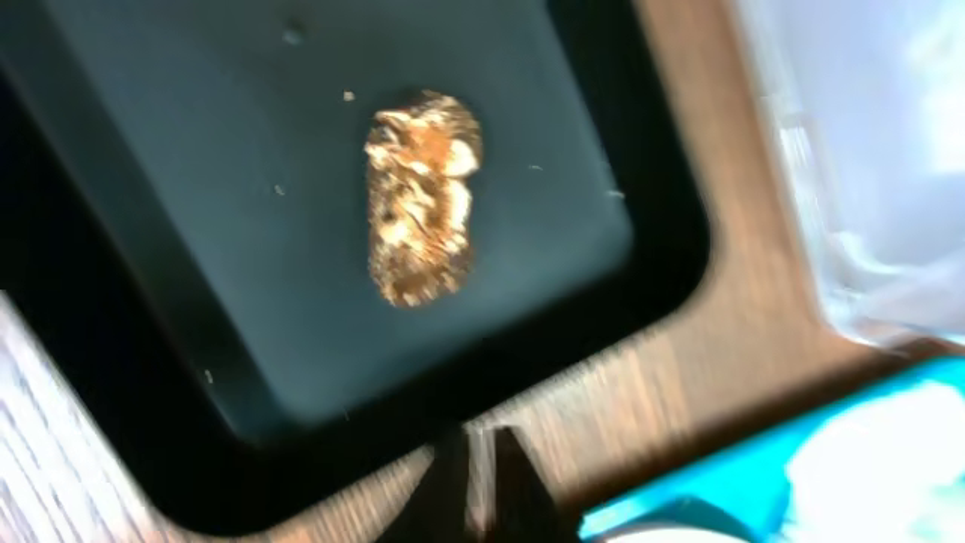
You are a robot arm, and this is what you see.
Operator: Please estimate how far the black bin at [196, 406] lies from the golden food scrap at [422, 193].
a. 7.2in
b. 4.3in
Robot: b.
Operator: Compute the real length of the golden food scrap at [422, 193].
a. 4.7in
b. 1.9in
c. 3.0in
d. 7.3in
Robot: c.
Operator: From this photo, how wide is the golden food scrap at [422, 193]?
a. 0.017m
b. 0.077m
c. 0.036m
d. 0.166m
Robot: c.
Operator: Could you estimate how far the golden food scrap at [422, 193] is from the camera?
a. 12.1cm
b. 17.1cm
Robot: b.
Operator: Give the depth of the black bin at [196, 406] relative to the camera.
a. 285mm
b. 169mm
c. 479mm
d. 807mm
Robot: b.
